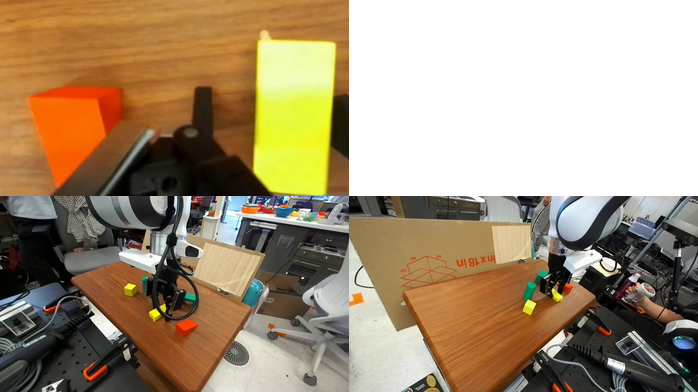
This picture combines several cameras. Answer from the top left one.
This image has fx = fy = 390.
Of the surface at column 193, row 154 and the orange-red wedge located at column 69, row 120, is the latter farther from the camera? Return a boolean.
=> True
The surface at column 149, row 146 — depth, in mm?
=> 121
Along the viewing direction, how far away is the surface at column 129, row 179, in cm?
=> 10.8
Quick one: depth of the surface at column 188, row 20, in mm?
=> 164
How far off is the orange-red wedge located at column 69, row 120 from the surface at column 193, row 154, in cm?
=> 7.3
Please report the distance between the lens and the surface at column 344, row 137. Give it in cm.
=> 13.8
